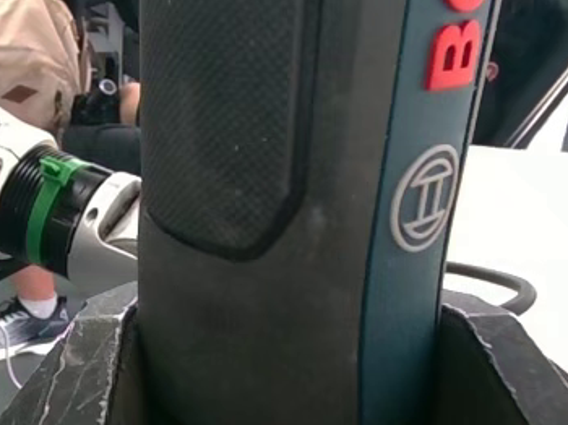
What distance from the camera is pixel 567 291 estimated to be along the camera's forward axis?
1.422 ft

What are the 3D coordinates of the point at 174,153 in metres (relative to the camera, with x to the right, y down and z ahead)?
(-0.011, -0.006, 0.065)

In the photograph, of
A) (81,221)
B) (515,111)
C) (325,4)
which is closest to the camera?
(325,4)

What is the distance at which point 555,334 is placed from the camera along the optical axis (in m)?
0.382

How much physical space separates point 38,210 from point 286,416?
0.236 metres

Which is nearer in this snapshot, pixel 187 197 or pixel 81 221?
pixel 187 197

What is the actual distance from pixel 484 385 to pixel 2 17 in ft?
4.300

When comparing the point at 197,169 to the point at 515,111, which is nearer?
the point at 197,169

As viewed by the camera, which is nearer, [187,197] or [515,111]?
[187,197]

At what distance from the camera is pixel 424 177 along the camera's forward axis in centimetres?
6.4

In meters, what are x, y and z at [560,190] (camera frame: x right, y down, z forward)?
(0.259, -0.020, 0.621)

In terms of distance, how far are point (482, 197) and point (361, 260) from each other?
0.540 metres

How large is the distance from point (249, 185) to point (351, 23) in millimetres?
17

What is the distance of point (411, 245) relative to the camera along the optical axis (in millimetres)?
66

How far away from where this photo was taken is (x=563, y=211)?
57.2 cm

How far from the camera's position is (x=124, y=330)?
76 mm

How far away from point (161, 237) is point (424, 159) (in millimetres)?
29

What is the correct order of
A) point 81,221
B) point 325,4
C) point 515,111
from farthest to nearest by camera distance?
point 515,111 > point 81,221 > point 325,4

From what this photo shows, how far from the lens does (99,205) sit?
272 mm

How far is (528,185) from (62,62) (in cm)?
96.8

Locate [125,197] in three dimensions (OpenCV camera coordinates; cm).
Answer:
(-7.0, -0.7, 27.9)

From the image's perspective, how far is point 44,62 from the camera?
4.006 ft

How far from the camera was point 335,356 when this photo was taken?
6.7 cm
